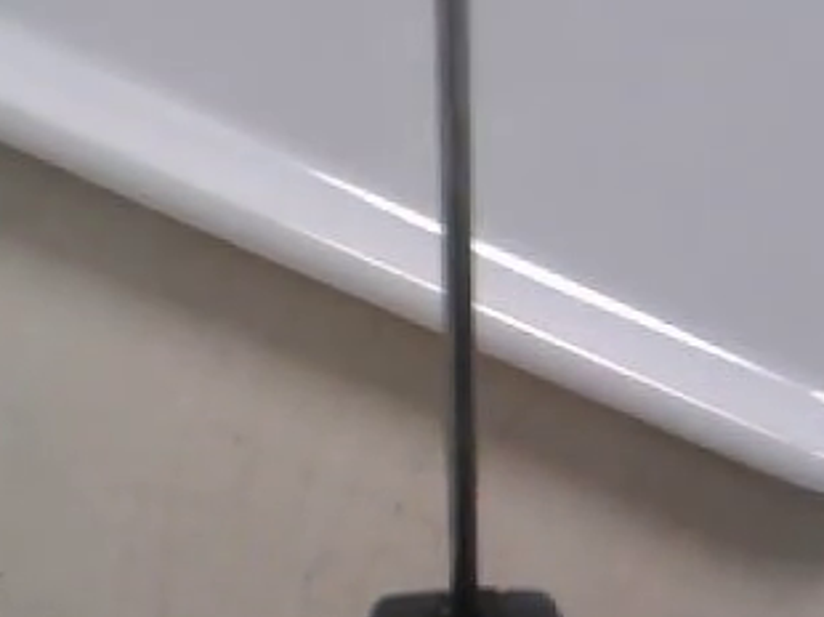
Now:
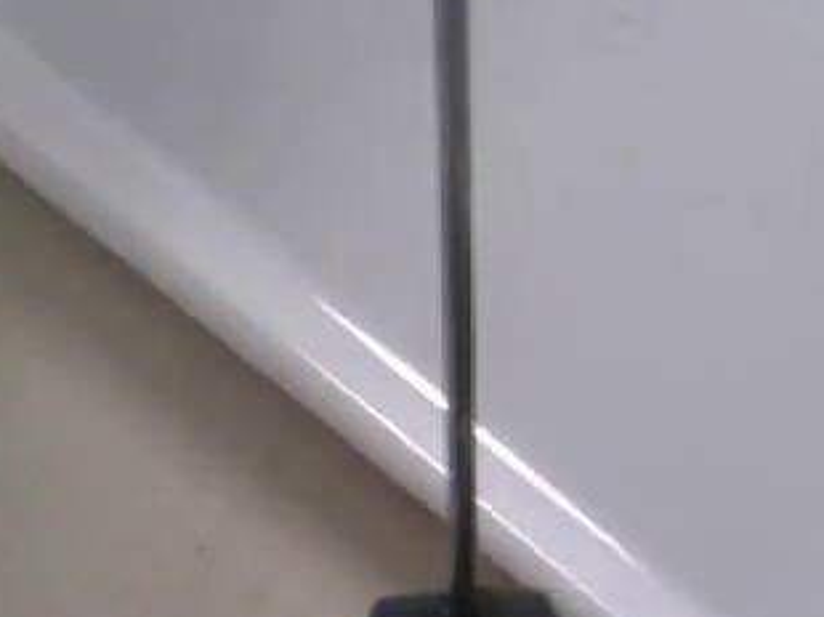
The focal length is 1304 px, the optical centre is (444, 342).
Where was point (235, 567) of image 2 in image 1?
[276, 446]
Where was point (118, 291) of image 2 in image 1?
[80, 206]
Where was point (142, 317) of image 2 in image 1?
[111, 226]
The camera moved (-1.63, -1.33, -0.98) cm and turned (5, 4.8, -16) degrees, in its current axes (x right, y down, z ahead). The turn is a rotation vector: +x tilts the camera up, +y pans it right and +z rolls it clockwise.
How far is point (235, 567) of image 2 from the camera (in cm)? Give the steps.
In image 1: (276, 446)
Lens distortion: small
With the camera's turn undone = (276, 446) rotated by (-5, -4.8, 16) degrees = (124, 495)
Shift in x = 124 - 235 = -111 px
Pixels from centre = 124 - 444 = -320 px
Depth = (focal length * move right - pixels from centre * move ahead) / shift = (1304 * (-1.63) - (-320) * (-0.98)) / (-111) = (-2125.52 - 313.6) / (-111) = -2439.12 / (-111) = 22.0 cm
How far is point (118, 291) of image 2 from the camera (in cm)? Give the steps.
In image 1: (80, 206)
Lens distortion: small
With the camera's turn undone = (80, 206) rotated by (-5, -4.8, 16) degrees = (2, 205)
Shift in x = 2 - 118 = -116 px
Pixels from centre = 2 - 444 = -442 px
Depth = (focal length * move right - pixels from centre * move ahead) / shift = (1304 * (-1.63) - (-442) * (-0.98)) / (-116) = (-2125.52 - 433.16) / (-116) = -2558.68 / (-116) = 22.1 cm
